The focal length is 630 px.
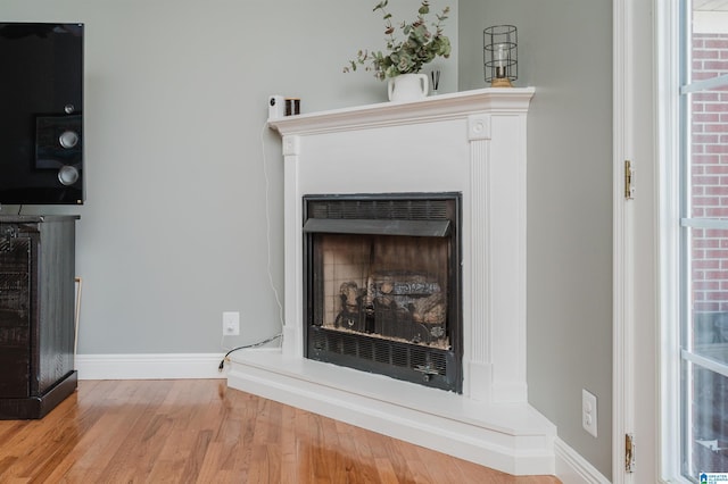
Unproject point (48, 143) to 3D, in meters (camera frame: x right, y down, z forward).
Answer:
(-1.51, -0.47, 3.02)

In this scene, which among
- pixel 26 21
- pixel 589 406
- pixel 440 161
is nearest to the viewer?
pixel 589 406

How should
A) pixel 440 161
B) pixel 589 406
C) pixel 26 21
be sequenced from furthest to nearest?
pixel 26 21, pixel 440 161, pixel 589 406

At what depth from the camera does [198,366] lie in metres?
3.41

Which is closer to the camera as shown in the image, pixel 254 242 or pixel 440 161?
pixel 440 161

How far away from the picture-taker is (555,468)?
2.16 meters

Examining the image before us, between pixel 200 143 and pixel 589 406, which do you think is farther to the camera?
pixel 200 143

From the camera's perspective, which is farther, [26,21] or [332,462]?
[26,21]

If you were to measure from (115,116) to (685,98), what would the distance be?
284cm

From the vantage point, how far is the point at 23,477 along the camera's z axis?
2.10 meters

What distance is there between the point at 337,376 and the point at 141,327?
1225mm

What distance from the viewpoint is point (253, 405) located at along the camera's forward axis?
2.95m

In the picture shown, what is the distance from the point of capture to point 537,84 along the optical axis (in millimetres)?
2391

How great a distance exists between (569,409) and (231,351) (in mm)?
1893

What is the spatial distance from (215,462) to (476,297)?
1162 mm

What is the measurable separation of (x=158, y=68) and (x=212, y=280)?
118 centimetres

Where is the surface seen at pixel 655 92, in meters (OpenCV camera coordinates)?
(0.75, -0.38, 1.61)

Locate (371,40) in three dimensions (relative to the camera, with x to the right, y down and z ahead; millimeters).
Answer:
(40, -1087, 3393)

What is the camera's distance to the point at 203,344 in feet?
11.2

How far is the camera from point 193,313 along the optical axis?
11.2 ft

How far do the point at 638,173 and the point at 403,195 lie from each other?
4.01 feet

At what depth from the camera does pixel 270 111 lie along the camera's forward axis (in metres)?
3.30

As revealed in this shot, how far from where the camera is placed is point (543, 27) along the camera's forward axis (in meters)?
2.33
